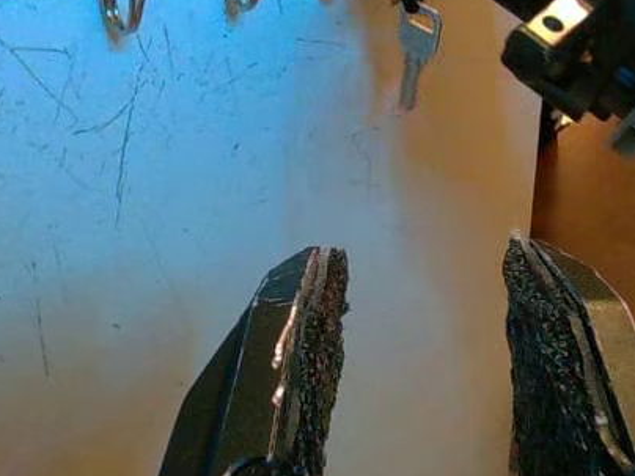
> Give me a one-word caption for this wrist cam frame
Workbench
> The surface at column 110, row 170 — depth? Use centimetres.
20.0 centimeters
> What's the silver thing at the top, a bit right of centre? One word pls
Key
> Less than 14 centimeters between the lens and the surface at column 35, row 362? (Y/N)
N
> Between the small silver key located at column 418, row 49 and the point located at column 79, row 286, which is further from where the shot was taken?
the small silver key
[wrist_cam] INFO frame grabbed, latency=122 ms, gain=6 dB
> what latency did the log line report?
The log line reported a latency of 122 ms.
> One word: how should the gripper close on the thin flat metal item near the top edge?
Gently
